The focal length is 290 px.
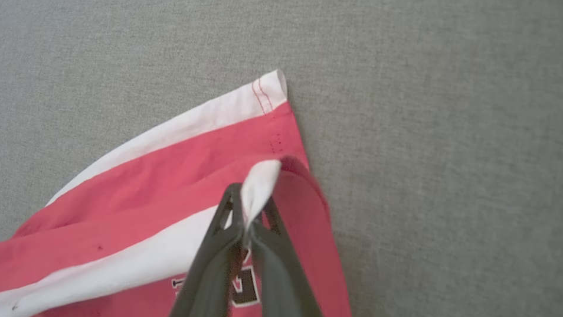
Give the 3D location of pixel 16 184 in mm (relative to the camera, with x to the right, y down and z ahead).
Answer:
(-244, 24, 236)

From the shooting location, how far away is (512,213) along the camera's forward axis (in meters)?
0.148

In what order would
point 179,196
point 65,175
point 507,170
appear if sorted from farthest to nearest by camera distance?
point 65,175 > point 179,196 > point 507,170

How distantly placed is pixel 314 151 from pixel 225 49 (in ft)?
0.307

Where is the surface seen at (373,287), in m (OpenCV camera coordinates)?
(0.049, 0.068, 0.158)

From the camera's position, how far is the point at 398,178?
0.528ft

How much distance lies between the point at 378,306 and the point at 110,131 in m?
0.215

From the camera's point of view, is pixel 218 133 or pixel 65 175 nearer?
pixel 218 133

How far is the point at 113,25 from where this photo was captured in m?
0.228

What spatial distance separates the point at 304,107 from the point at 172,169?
0.097 metres

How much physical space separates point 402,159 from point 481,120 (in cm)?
4.1

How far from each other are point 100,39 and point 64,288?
0.195 metres

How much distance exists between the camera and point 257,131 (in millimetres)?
181

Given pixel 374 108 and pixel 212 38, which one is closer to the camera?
pixel 374 108

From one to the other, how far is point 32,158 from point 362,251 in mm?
280

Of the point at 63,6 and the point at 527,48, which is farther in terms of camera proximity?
the point at 63,6

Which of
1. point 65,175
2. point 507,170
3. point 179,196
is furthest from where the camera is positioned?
point 65,175

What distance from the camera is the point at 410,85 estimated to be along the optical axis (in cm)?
16.6

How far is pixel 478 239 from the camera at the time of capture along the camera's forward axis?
0.150 m

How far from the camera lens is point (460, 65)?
0.162m

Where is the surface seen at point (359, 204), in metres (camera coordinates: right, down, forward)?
(0.042, 0.025, 0.164)

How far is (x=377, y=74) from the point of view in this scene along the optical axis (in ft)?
0.560

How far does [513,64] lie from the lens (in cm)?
15.7
